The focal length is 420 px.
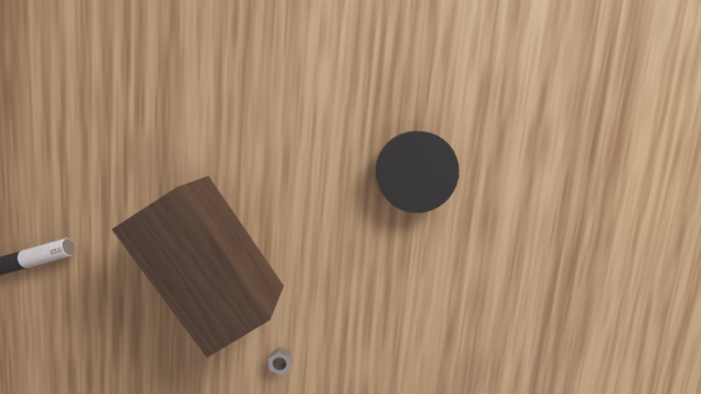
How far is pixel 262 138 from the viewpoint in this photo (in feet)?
0.767

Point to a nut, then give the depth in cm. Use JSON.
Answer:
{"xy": [279, 367], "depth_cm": 25.3}

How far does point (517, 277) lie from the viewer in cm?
24.8

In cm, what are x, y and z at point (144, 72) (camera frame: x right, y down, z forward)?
(-11.2, -6.7, 22.8)

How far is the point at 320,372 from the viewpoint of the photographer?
25.8cm

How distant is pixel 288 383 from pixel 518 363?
142 millimetres

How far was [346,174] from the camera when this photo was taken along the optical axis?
0.237m

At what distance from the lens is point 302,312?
9.89 inches

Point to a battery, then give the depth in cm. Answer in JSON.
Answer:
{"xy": [36, 256], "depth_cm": 23.4}

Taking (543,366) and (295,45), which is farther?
(543,366)

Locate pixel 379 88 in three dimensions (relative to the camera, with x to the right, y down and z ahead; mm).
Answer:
(16, -59, 230)

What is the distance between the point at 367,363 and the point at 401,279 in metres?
0.057

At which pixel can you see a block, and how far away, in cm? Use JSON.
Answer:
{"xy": [203, 264], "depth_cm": 20.0}

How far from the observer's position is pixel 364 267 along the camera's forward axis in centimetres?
24.7

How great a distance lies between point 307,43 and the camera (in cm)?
22.5

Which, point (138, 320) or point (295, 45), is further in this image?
point (138, 320)

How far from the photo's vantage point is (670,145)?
23.5 centimetres

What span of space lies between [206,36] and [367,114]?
0.313 feet

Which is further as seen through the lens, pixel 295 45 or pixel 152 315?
pixel 152 315

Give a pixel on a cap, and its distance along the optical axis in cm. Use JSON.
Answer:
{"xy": [417, 171], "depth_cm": 22.5}

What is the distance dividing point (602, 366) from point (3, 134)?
374mm
